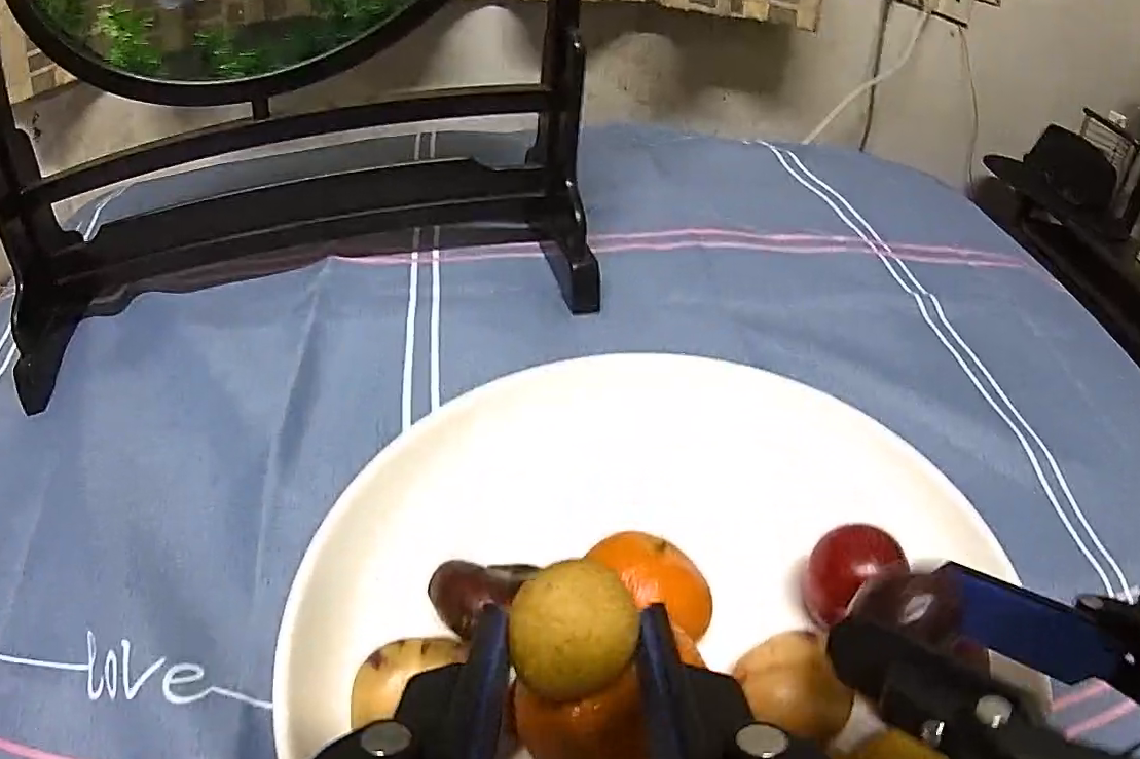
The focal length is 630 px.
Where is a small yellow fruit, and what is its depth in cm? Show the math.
Location: (572, 625)
Endpoints: (541, 570), (601, 688)
Span in pixels = sqrt((601 - 541)^2 + (688 - 570)^2) = 132 px
Physical span ≈ 2.4 cm
Depth = focal length * physical span / span in pixels = 630 * 2.4 / 132 = 11.5 cm
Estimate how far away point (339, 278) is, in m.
0.347
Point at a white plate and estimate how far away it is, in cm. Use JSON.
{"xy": [737, 463], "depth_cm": 25.0}
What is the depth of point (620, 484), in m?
0.245
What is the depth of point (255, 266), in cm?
35.8
